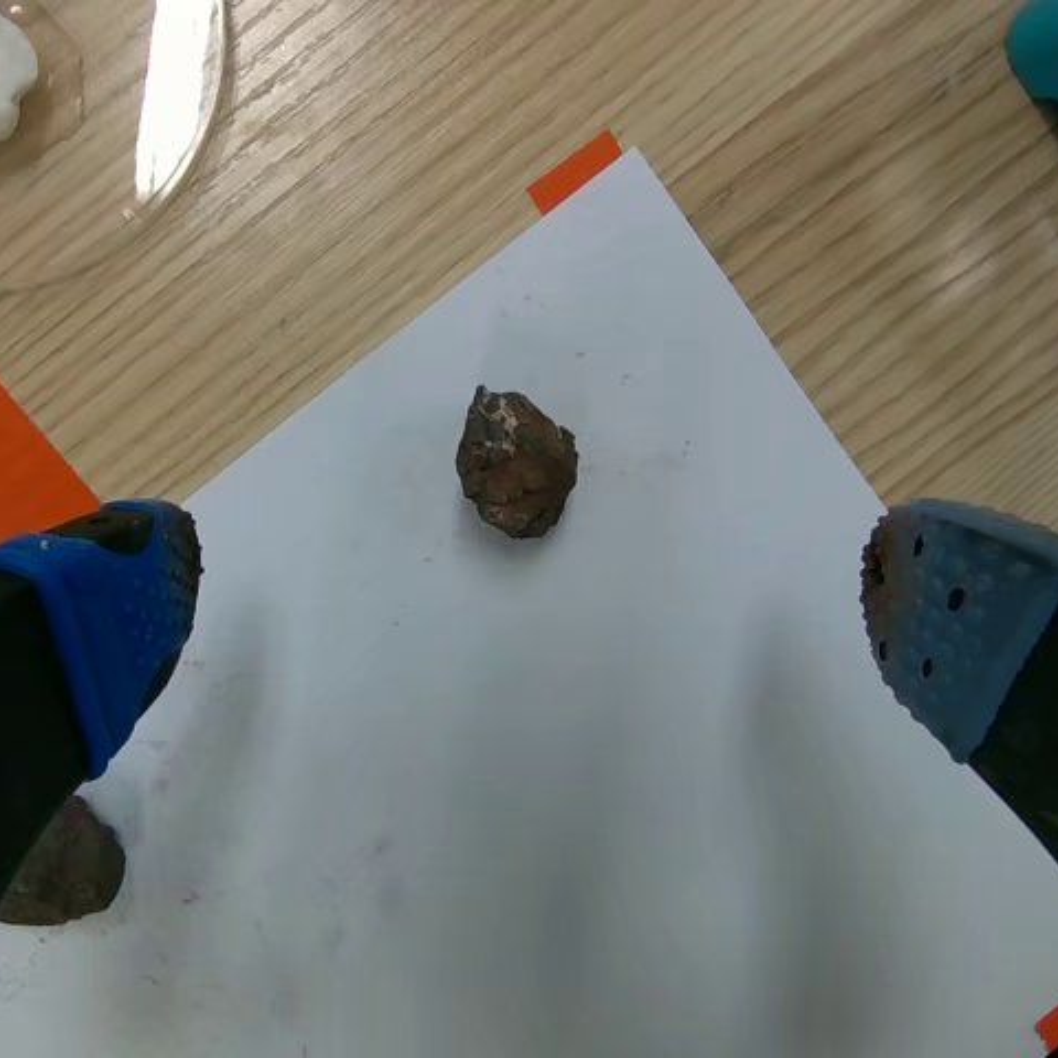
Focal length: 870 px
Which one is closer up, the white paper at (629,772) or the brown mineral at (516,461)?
The brown mineral
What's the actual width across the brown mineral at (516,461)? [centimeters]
2.1 cm
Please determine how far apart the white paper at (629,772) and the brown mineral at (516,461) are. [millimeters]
69 mm
